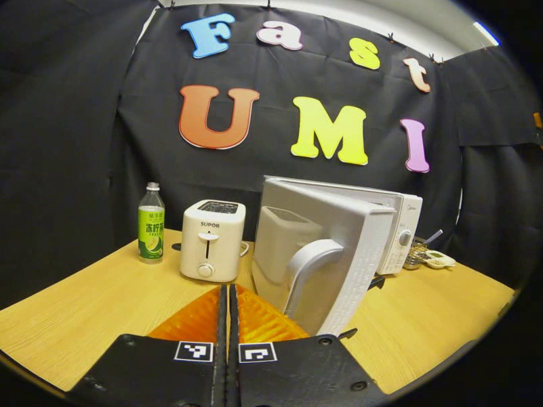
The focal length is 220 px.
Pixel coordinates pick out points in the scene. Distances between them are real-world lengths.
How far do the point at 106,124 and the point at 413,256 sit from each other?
115.3cm

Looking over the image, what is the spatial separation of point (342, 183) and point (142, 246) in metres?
0.739

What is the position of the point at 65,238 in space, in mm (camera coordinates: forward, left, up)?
(468, 670, -152)

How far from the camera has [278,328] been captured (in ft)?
0.305

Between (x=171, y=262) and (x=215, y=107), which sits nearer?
(x=171, y=262)

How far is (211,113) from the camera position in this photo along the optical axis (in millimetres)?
729

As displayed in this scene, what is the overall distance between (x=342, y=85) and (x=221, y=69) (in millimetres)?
545

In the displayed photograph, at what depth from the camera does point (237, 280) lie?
42.7 centimetres

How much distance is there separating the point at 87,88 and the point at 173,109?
355 millimetres

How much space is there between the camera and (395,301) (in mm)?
378

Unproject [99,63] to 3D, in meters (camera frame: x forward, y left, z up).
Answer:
(0.422, 0.582, 0.565)

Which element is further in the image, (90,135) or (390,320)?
(90,135)

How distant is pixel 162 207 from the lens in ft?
1.377

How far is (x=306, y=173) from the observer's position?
32.22 inches

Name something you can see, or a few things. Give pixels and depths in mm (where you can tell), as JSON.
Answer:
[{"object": "toaster", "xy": [213, 240], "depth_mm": 375}, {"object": "green bottle", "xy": [150, 234], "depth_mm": 404}, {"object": "microwave oven", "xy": [403, 228], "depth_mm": 465}, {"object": "microwave door", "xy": [327, 256]}, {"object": "bench", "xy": [89, 309], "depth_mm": 204}]

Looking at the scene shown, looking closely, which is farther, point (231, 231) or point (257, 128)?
point (257, 128)

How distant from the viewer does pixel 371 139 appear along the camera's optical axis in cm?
84.5

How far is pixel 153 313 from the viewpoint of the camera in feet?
0.853
